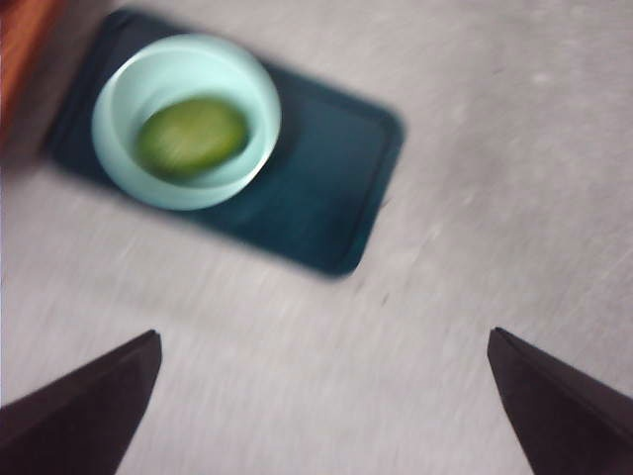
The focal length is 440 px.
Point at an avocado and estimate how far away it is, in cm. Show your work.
Pixel: (191, 136)
Edges: (141, 162), (241, 112)
Size in the image = sqrt((241 - 141)^2 + (162 - 112)^2) = 112 px
Physical size ≈ 8.1 cm
Distance = focal length * physical size / size in the image = 440 * 8.1 / 112 = 31.8 cm
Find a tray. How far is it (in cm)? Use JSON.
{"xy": [325, 189], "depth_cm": 37.8}
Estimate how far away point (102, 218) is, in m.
0.358
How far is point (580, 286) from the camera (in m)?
0.399
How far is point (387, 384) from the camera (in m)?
0.368
